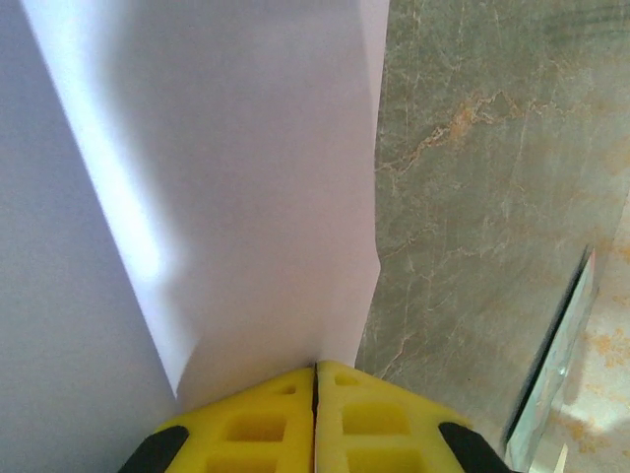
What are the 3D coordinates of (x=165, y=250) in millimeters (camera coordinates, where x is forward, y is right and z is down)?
(60, -22, 2)

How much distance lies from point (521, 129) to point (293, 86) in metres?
0.13

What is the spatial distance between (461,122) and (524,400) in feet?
0.94

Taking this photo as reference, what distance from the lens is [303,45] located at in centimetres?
7.0

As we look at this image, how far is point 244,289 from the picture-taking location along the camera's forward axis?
7.3 centimetres

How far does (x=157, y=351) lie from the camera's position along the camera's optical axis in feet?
0.21

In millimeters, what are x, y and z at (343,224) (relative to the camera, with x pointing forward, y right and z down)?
(90, 8, -3)

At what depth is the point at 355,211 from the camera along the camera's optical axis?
9.3 centimetres

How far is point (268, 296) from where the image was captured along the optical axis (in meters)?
0.08

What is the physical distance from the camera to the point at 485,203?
15.2 centimetres

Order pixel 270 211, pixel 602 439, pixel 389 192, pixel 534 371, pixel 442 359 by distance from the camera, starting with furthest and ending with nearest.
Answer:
pixel 602 439 → pixel 534 371 → pixel 442 359 → pixel 389 192 → pixel 270 211

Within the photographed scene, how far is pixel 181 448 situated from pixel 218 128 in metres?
0.05

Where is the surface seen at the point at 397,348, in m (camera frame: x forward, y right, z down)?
(0.126, 0.028, 0.036)

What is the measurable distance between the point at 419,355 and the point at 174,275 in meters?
0.11

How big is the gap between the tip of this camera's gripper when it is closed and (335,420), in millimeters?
29

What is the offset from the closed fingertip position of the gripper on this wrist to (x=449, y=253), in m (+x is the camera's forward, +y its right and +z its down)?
(0.044, 0.048, -0.029)

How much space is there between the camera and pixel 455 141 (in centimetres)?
12.1

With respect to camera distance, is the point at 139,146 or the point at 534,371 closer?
the point at 139,146

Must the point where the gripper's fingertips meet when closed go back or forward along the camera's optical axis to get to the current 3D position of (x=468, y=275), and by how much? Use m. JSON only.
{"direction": "forward", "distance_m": 0.063}

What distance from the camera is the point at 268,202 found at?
7.2cm

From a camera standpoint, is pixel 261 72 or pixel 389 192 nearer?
pixel 261 72

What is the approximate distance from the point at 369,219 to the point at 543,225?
0.590ft

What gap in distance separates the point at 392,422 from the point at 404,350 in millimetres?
62

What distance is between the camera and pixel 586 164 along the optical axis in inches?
10.79

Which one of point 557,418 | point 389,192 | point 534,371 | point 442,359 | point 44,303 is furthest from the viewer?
point 557,418

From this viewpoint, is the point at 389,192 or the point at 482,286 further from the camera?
the point at 482,286

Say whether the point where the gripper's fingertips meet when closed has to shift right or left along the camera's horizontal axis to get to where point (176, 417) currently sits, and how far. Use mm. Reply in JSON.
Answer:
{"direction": "left", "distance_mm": 24}
